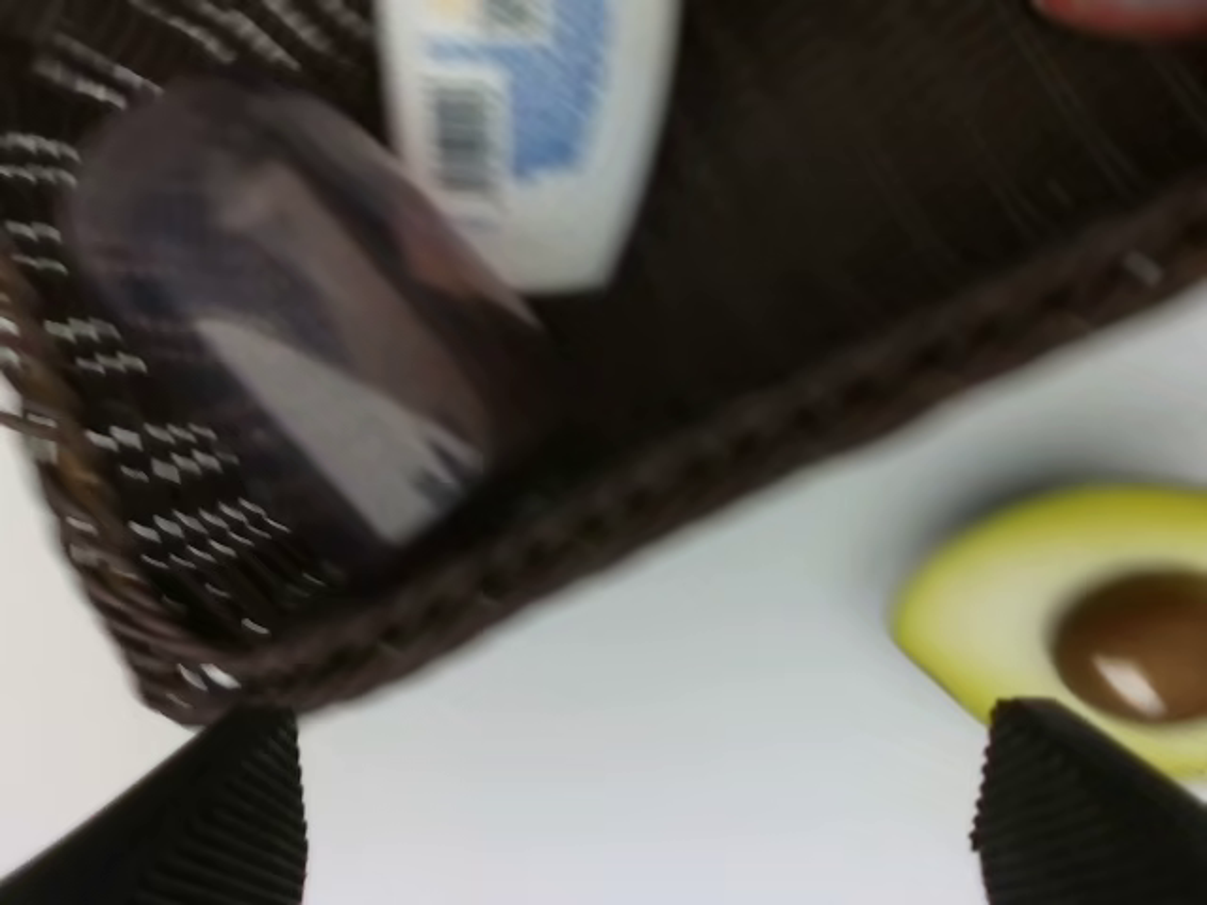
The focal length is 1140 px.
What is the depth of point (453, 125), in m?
0.244
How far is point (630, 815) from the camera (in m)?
0.290
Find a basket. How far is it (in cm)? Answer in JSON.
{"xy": [755, 434], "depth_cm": 18.8}
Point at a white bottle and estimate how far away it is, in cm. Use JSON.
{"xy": [530, 132], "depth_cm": 24.6}
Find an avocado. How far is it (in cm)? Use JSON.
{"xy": [1075, 625], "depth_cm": 23.0}
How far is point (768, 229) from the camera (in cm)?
27.4
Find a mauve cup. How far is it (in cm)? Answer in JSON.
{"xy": [285, 321], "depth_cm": 22.9}
